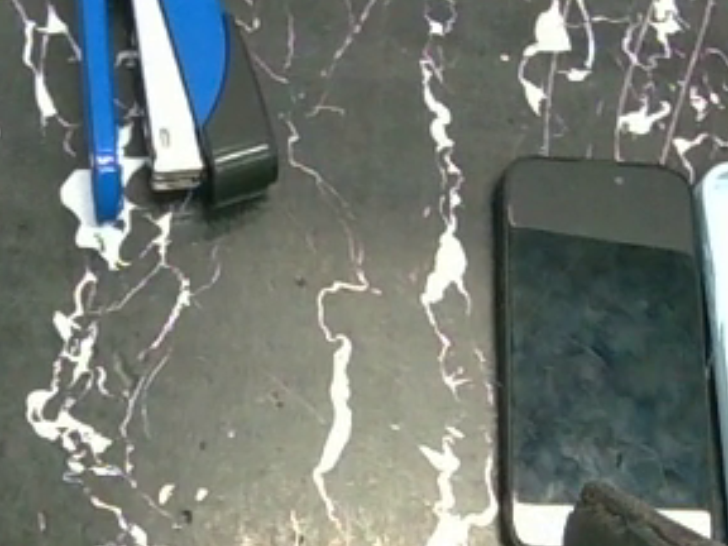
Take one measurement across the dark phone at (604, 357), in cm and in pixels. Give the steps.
Real size ≈ 7.4 cm
Opposite edges: (498, 365), (705, 351)
Size in pixels = sqrt((705 - 498)^2 + (365 - 351)^2) = 207 px
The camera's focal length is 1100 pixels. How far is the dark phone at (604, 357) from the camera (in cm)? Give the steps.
Distance = focal length * real size / size in pixels = 1100 * 7.4 / 207 = 39.3 cm
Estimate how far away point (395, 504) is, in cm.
36.5
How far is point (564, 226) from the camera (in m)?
0.39
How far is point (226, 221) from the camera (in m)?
0.39
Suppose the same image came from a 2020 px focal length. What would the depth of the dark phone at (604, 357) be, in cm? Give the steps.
Distance = focal length * real size / size in pixels = 2020 * 7.4 / 207 = 72.2 cm
